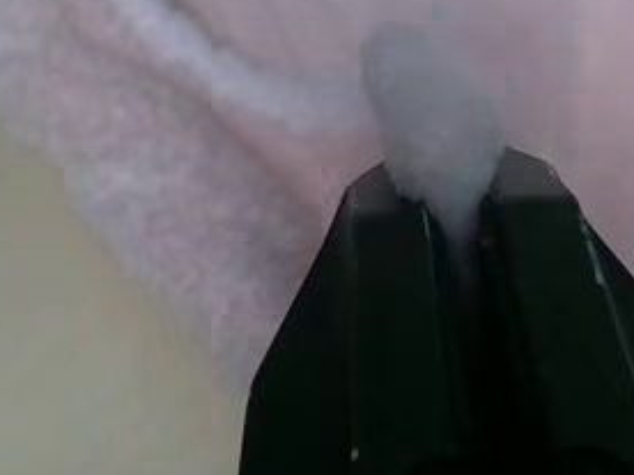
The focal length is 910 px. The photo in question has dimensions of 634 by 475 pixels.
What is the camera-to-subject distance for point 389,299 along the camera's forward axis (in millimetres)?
68

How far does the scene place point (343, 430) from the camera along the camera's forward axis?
6.4 cm

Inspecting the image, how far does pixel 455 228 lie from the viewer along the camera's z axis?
7.7 centimetres

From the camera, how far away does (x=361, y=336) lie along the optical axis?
66 millimetres

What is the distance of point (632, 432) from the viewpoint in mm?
60

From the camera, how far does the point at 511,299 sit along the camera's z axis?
0.067m

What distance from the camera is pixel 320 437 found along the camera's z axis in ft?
0.209

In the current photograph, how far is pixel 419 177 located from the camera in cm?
7.8

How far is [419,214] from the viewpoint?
7.5 cm
